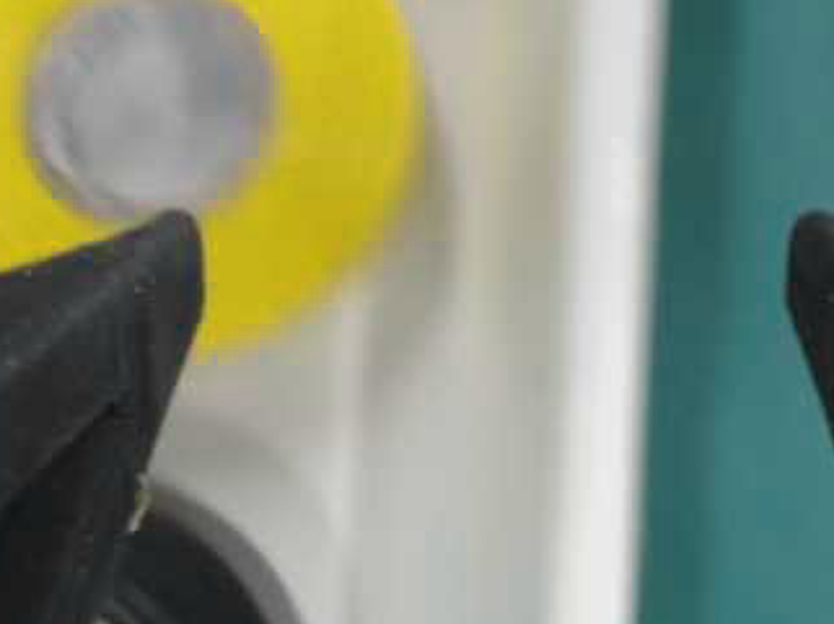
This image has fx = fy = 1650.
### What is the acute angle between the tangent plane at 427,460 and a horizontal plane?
3 deg

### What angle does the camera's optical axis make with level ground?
85 deg

